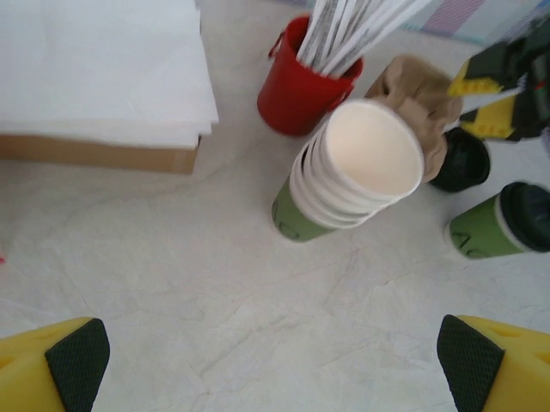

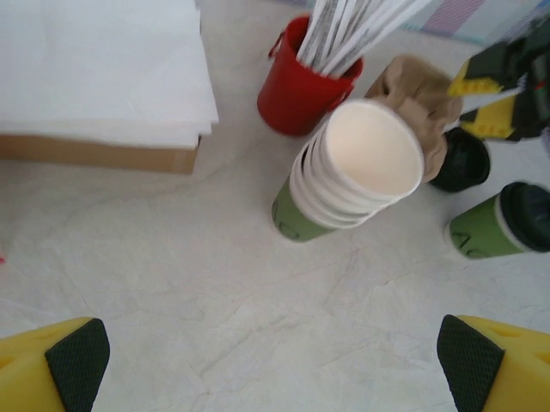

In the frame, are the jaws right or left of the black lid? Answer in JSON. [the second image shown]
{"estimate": "left"}
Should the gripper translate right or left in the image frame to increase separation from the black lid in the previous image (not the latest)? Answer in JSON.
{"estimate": "left"}
